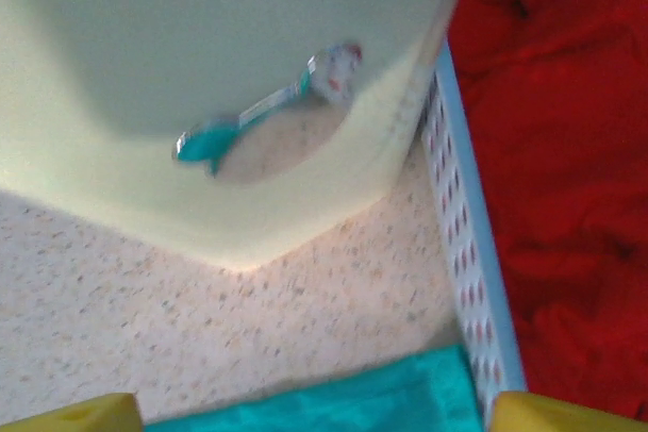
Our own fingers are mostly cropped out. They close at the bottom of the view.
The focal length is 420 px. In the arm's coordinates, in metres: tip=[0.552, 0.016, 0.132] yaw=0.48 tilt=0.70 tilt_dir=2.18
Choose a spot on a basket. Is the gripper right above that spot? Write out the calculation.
Basket: at (481, 302)
Where the gripper would land: (340, 383)
Error right in the picture ~ 0.050 m
Error up in the picture ~ 0.028 m
Picture right, in the arm's axes = (cos(yaw), sin(yaw)) = (cos(0.48), sin(0.48)) = (0.887, 0.462)
Picture up, in the arm's axes = (-sin(yaw), cos(yaw)) = (-0.462, 0.887)
Move = error right * picture right + error up * picture up = 0.050 * (0.887, 0.462) + 0.028 * (-0.462, 0.887) = (0.031, 0.048) m
New position = tip + move = (0.552, 0.016) + (0.031, 0.048) = (0.583, 0.064) m
Length of the move = sqrt(0.031**2 + 0.048**2) = 0.057 m
Lined up (within 0.02 m)? 0.057 >= 0.02, so no
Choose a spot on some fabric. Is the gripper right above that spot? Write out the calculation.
Fabric: at (552, 71)
Where the gripper would land: (340, 383)
Error right in the picture ~ 0.104 m
Error up in the picture ~ 0.139 m
Picture right, in the arm's axes = (cos(yaw), sin(yaw)) = (cos(0.48), sin(0.48)) = (0.887, 0.462)
Picture up, in the arm's axes = (-sin(yaw), cos(yaw)) = (-0.462, 0.887)
Move = error right * picture right + error up * picture up = 0.104 * (0.887, 0.462) + 0.139 * (-0.462, 0.887) = (0.028, 0.171) m
New position = tip + move = (0.552, 0.016) + (0.028, 0.171) = (0.580, 0.187) m
Length of the move = sqrt(0.028**2 + 0.171**2) = 0.173 m
Lined up (within 0.02 m)? 0.173 >= 0.02, so no
